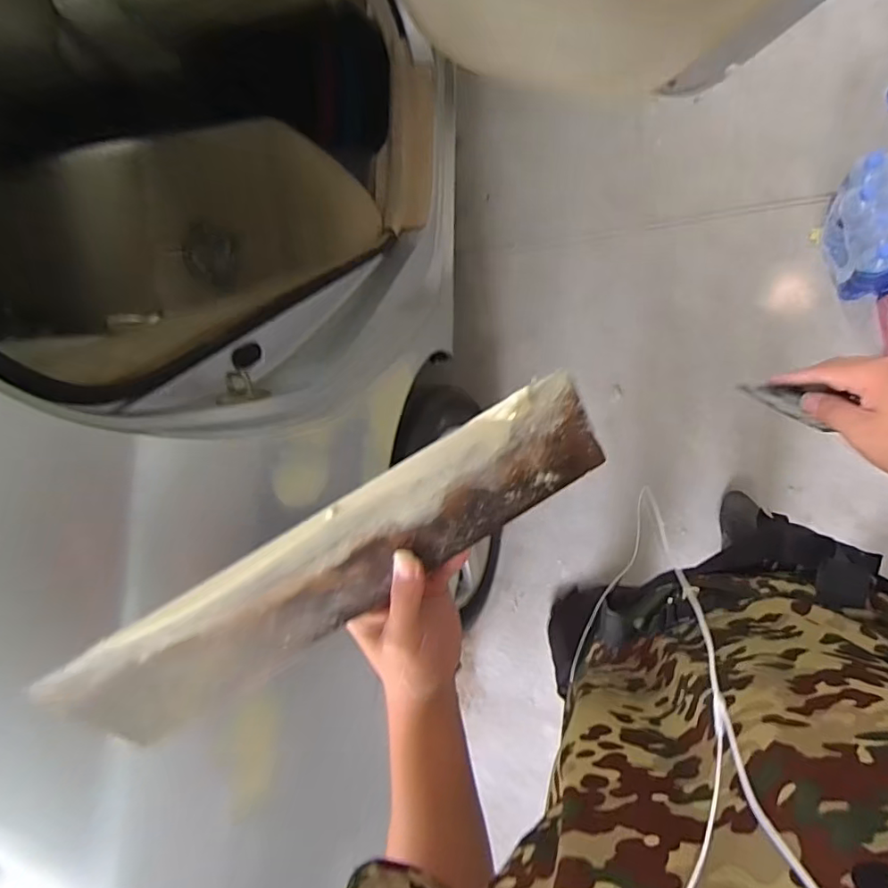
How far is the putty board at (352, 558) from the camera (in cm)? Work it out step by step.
Endpoints: (76, 721), (587, 417)
Real size ≈ 38.3 cm
Apparent size = √((587 - 76)² + (721 - 417)²) = 595 px
Focal length ≈ 550 px
Distance = focal length · real size / apparent size = 550 · 38.3 / 595 = 35.4 cm
